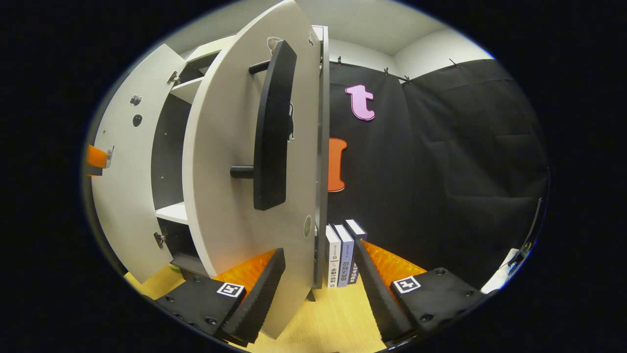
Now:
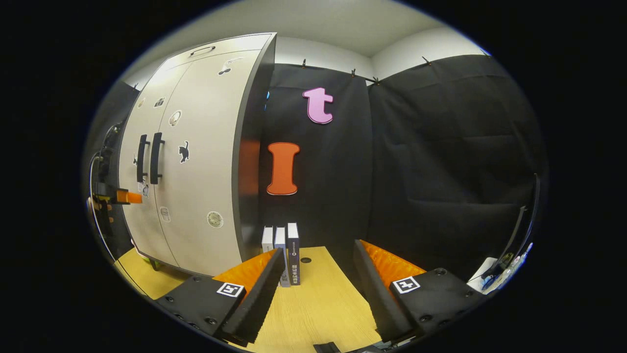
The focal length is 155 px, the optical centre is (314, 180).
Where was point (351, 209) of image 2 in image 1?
[394, 206]
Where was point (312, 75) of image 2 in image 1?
[350, 72]
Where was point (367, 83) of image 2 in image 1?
[400, 82]
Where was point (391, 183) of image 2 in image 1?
[431, 180]
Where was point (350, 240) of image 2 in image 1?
[391, 237]
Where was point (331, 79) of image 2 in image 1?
[368, 76]
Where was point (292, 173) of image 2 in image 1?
[340, 169]
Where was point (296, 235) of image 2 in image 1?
[361, 231]
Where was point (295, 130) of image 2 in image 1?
[341, 126]
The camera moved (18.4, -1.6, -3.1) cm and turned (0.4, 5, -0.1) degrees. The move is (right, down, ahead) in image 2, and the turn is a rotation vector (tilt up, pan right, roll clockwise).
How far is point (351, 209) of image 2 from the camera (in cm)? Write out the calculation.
Same point in image 1: (394, 206)
Lens distortion: too large to triangulate
Estimated depth ≈ 91.6 cm
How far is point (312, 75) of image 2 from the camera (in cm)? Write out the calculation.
Same point in image 1: (350, 72)
Lens distortion: too large to triangulate
Estimated depth ≈ 84.4 cm
